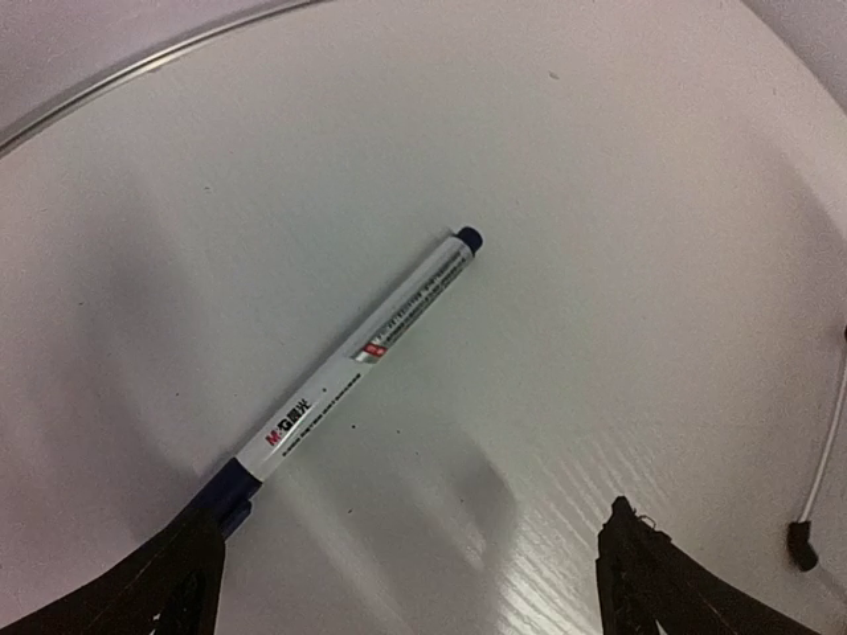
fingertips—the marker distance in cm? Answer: 5.0 centimetres.
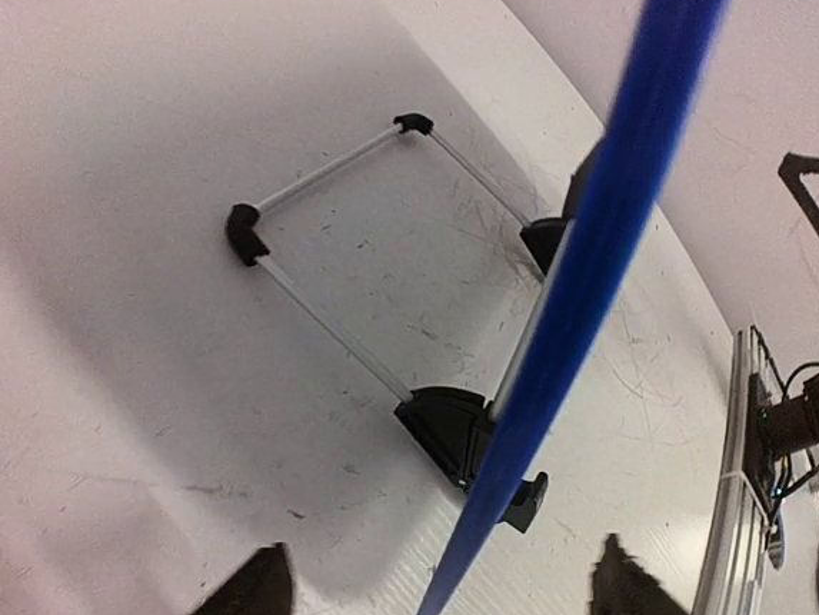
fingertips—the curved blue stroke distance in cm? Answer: 8.1 centimetres.
